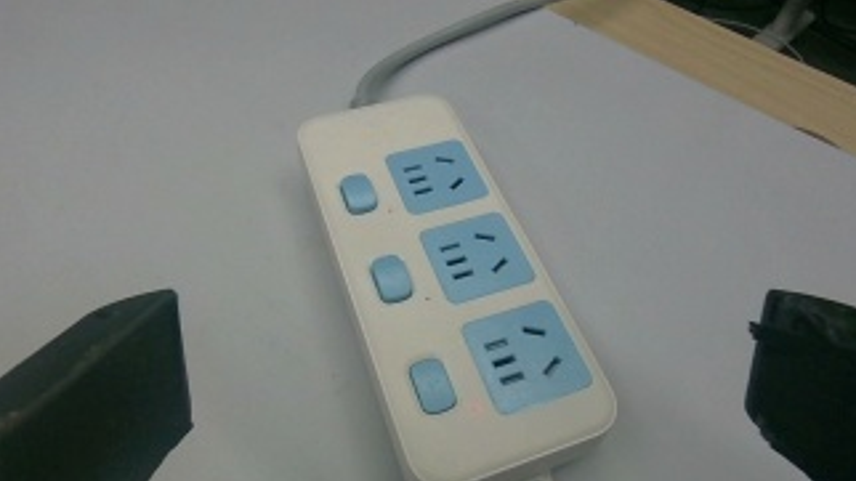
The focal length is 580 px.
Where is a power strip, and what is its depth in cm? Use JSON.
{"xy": [495, 394], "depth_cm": 18.3}
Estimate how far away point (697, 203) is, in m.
0.270
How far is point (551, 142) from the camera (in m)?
0.290
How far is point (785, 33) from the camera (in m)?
1.515
